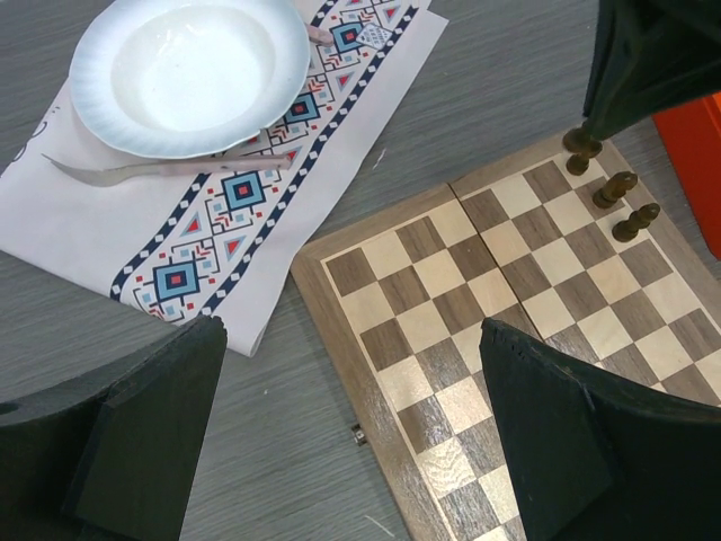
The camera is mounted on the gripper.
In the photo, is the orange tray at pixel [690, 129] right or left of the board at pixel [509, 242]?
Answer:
right
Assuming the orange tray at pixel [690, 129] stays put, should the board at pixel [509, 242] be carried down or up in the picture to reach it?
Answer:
up
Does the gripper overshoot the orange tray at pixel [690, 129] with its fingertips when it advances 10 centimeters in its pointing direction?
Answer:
no
